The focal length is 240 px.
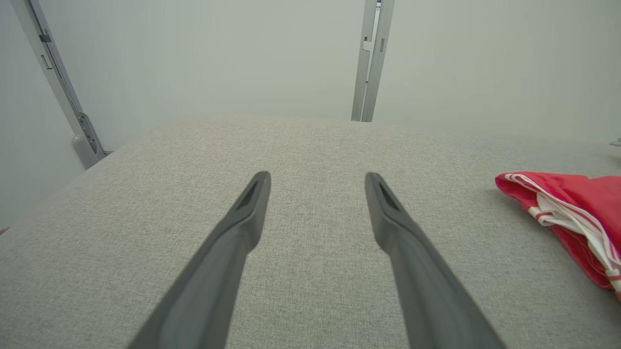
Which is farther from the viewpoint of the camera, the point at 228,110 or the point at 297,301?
the point at 228,110

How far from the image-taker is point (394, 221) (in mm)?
78

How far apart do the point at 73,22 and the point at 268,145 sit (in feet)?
2.854

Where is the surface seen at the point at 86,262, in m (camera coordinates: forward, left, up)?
(0.204, 0.205, -0.090)

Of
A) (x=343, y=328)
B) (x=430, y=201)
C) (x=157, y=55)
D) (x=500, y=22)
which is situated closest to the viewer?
(x=343, y=328)

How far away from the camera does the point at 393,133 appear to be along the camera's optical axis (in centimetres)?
43.7

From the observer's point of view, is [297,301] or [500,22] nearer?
[297,301]

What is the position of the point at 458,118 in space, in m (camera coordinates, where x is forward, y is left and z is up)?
(0.806, -0.508, 0.159)

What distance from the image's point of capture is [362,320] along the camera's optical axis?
176mm

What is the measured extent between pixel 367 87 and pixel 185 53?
597 millimetres

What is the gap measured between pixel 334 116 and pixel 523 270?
2.240 ft

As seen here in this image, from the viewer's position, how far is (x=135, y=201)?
0.267 m

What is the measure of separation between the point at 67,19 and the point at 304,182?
3.253 ft

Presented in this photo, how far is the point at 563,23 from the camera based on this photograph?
2.087ft

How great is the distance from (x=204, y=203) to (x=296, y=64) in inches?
23.86

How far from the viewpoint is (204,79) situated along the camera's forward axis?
0.788 meters

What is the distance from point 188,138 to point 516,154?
55.0cm

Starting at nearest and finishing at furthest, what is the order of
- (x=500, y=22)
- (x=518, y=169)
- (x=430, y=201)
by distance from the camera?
(x=430, y=201)
(x=518, y=169)
(x=500, y=22)

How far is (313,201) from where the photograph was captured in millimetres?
269

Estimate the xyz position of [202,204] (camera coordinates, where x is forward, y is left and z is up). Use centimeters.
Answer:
(26.3, 12.2, -4.5)

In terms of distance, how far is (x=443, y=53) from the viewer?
0.701 m

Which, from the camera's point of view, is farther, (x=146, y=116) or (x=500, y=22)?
(x=146, y=116)

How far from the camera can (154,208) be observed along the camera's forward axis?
0.259 metres
